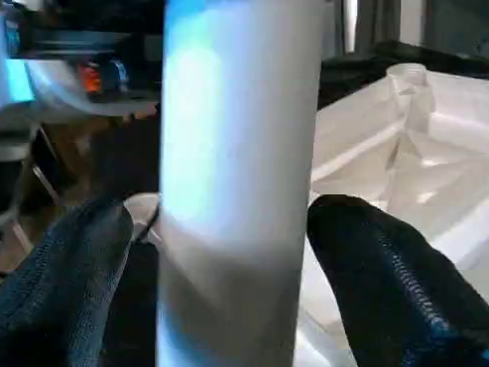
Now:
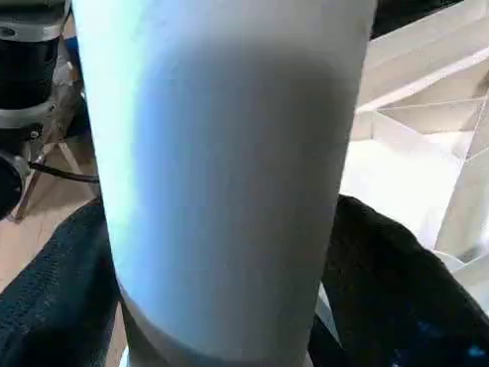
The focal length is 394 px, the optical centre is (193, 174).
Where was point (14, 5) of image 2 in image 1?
out of view
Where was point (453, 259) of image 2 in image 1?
hidden
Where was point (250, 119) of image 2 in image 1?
[178, 278]
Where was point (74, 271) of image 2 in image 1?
on the gripper
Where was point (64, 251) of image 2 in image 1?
on the gripper
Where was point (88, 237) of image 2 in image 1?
on the gripper
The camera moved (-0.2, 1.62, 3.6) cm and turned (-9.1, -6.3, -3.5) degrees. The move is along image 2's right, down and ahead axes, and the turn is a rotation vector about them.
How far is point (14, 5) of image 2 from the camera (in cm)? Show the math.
Same point in image 1: out of view, so can't triangulate
Depth by eye ~ 19.2 cm
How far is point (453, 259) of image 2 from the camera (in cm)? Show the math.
Same point in image 1: hidden, so can't triangulate
Depth by eye ~ 26.5 cm
